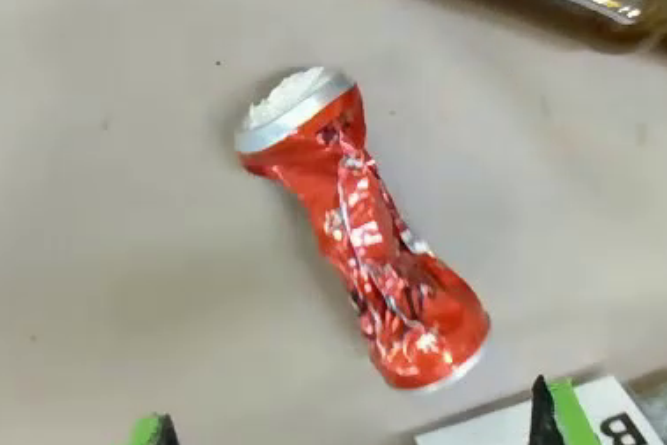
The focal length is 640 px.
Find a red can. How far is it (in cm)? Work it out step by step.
Location: (361, 229)
Opposite edges: (274, 86), (464, 374)
Apparent span = √((464 - 274)² + (374 - 86)²) = 345 px
Real span ≈ 13.1 cm
Distance = focal length × real span / apparent span = 640 × 13.1 / 345 = 24.3 cm
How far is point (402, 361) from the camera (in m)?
0.237
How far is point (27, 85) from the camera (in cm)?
23.4
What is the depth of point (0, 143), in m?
0.237
